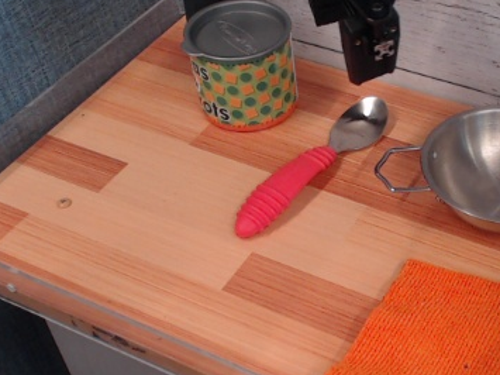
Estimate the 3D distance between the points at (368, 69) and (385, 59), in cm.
1.1
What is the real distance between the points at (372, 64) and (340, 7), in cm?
5.8
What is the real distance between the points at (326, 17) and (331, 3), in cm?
1.0
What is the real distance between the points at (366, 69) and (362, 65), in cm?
1.5
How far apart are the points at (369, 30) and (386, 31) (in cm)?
0.9
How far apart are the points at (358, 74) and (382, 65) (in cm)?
1.9
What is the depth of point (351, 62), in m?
0.456
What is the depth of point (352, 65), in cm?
45.6
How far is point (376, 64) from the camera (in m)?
0.471
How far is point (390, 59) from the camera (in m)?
0.470
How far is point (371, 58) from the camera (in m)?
0.466
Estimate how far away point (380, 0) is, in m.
0.423
